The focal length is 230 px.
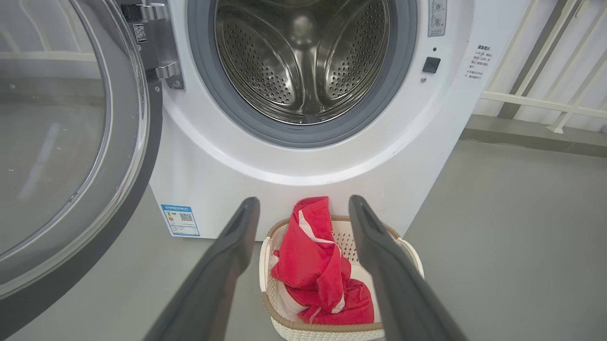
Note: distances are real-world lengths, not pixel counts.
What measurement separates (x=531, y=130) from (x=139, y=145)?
5.979 ft

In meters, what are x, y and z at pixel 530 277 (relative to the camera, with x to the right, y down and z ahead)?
(0.598, 0.298, 0.581)

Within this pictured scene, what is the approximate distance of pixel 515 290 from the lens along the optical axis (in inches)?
21.61

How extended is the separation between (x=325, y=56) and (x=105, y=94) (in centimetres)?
57.6

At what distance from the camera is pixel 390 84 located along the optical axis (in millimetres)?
368

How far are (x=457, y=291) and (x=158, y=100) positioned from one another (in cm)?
72.7

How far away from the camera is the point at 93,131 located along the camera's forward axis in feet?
0.76

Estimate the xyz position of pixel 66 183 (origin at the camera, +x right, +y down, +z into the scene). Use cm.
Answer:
(-24.1, 1.8, 22.2)

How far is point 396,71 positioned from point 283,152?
9.35 inches

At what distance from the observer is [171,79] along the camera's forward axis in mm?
356

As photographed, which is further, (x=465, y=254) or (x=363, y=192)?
(x=465, y=254)

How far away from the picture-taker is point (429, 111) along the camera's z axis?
387 millimetres

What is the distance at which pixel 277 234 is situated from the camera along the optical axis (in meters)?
0.47

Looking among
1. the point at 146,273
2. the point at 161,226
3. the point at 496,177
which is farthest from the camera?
the point at 496,177

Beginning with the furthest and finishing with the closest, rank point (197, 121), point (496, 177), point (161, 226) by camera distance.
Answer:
1. point (496, 177)
2. point (161, 226)
3. point (197, 121)

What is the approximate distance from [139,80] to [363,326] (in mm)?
416

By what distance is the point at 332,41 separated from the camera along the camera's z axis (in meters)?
0.65

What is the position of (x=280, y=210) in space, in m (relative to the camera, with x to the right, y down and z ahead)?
(-0.054, 0.099, 0.507)

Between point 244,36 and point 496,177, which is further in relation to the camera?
point 496,177

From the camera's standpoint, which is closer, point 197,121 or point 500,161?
point 197,121

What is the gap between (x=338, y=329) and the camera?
0.33 meters

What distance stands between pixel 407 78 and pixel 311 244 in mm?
322

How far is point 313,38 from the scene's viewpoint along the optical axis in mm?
654
